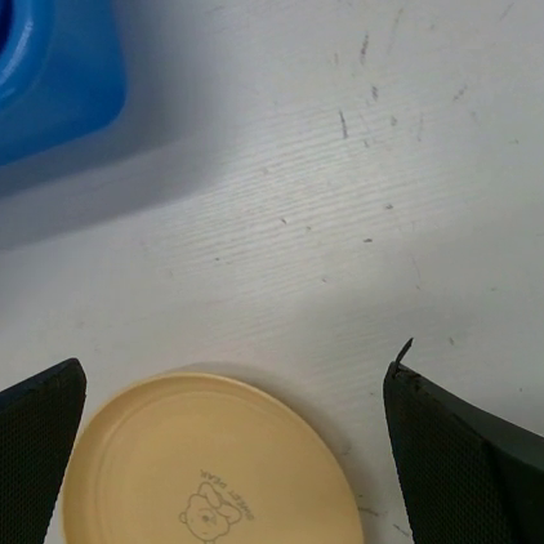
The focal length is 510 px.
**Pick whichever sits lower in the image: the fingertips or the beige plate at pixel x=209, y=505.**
the beige plate at pixel x=209, y=505

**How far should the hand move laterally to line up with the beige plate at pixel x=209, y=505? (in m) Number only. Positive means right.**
-0.023

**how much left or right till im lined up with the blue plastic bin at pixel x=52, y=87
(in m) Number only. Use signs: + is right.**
-0.097

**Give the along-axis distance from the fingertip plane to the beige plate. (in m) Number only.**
0.031

